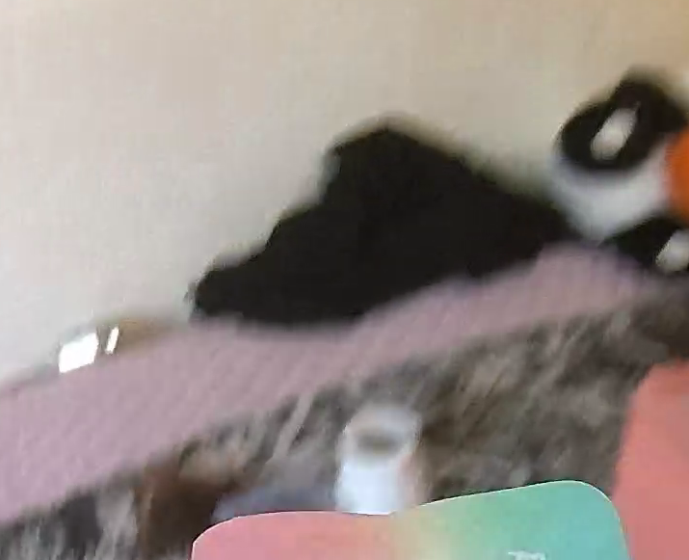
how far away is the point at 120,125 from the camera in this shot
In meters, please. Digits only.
0.610

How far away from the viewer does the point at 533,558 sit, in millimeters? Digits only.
90

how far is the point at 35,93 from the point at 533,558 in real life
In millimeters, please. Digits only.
620

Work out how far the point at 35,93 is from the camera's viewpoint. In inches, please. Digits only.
22.4

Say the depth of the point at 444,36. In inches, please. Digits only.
26.5

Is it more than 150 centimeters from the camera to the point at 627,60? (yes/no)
no

